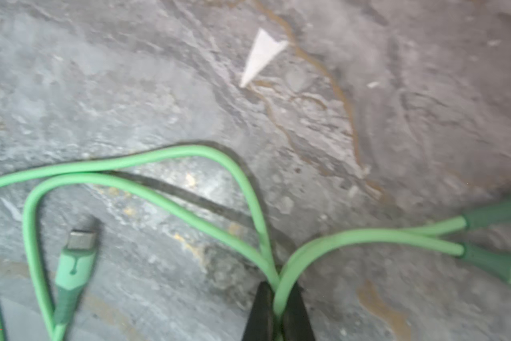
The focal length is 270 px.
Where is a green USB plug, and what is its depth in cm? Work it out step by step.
Location: (80, 252)
Edges: (61, 324), (84, 230)
Apparent size = sqrt((84 - 61)^2 + (324 - 230)^2) = 97 px
True size ≈ 4.0 cm
Distance from the camera = focal length * true size / apparent size = 270 * 4.0 / 97 = 11.1 cm
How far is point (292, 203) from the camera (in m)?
0.098
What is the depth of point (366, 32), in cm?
8.8
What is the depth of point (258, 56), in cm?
9.1
